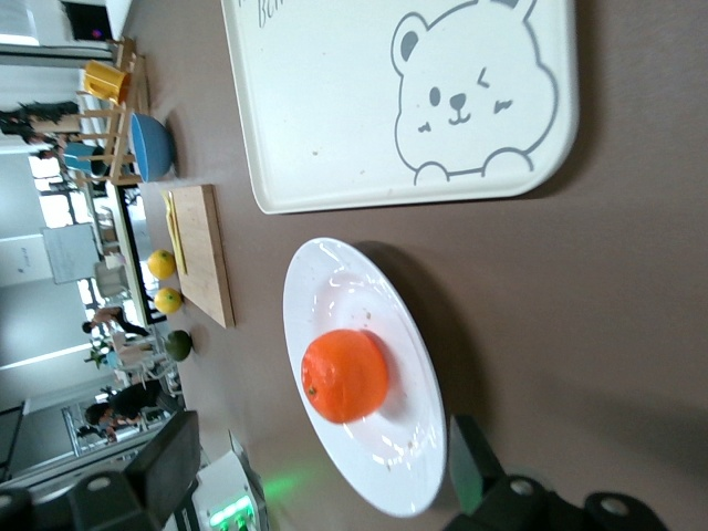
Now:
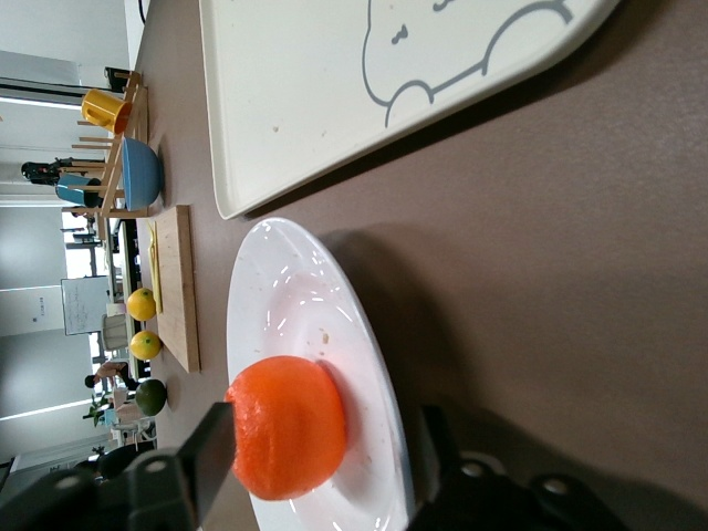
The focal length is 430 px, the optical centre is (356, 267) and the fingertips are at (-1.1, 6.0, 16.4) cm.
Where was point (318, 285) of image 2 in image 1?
[362, 281]
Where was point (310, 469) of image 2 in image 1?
[368, 403]
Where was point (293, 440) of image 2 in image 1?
[357, 387]
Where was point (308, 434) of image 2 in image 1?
[365, 381]
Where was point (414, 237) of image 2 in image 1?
[435, 259]
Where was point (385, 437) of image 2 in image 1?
[418, 382]
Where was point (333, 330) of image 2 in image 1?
[374, 310]
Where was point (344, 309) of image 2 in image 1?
[385, 299]
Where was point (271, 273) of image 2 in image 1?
[323, 269]
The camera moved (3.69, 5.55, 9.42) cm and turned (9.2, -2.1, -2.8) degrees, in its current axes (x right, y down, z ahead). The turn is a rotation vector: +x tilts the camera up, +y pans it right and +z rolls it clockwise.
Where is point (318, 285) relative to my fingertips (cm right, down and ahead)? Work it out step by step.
Same point in image 1: (362, 281)
Lens distortion: small
Without the rotation = (362, 281) rotated by (-9.2, 2.1, 2.8) degrees = (376, 352)
Shift in y = 352 - 285 = 67 px
Pixels from centre = 352 - 267 = 85 px
Depth = (focal length * move down - pixels from centre * move ahead) / shift = (430 * 5.55 - 85 * 9.42) / 67 = (2386.5 - 800.7) / 67 = 1585.8 / 67 = 23.7 cm
Right of the camera = (x - centre x) * depth / focal length = (318 - 356) * 23.7 / 430 = -2.1 cm
Down from the camera = (y - centre y) * depth / focal length = (285 - 267) * 23.7 / 430 = 1.0 cm
From the fingertips = (right, down, depth) - fingertips = (-2.1, 1.0, 23.7) - (-1.1, 6.0, 16.4) = (-1.0, -5.0, 7.3) cm
Between the fingers? no
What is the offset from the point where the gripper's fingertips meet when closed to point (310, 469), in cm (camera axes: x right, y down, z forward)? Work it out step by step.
Same point in image 1: (368, 403)
Lens distortion: small
Without the rotation = (368, 403) rotated by (-9.2, 2.1, 2.8) degrees = (376, 485)
Shift in x = 376 - 310 = 66 px
Pixels from centre = 376 - 356 = 20 px
Depth = (focal length * move right - pixels from centre * move ahead) / shift = (430 * 3.69 - 20 * 9.42) / 66 = (1586.7 - 188.4) / 66 = 1398.3 / 66 = 21.2 cm
Right of the camera = (x - centre x) * depth / focal length = (310 - 356) * 21.2 / 430 = -2.3 cm
Down from the camera = (y - centre y) * depth / focal length = (469 - 267) * 21.2 / 430 = 10.0 cm
From the fingertips = (right, down, depth) - fingertips = (-2.3, 10.0, 21.2) - (-1.1, 6.0, 16.4) = (-1.2, 4.0, 4.8) cm
Between the fingers? no
